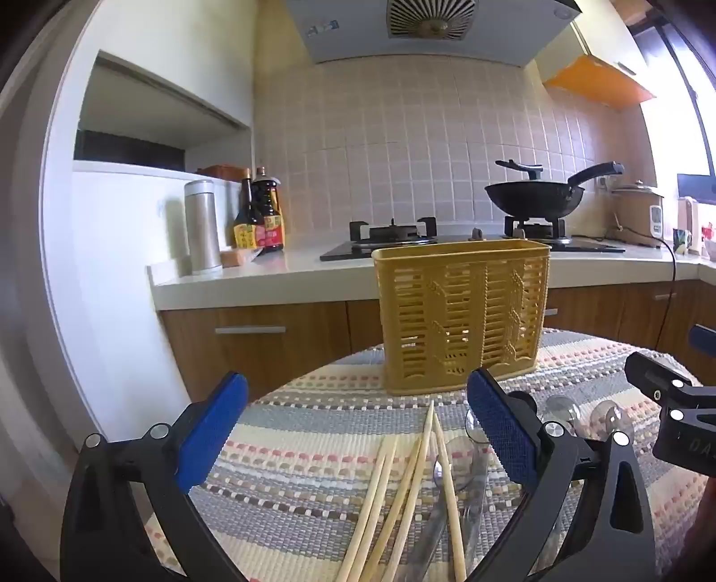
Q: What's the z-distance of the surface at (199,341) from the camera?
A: 47.4 centimeters
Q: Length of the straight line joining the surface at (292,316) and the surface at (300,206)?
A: 64.2 centimeters
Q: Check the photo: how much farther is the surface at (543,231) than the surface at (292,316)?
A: 16.8 centimeters
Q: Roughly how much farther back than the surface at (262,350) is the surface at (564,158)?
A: 33.5 centimeters
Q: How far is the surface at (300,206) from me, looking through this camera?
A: 95.8 centimeters
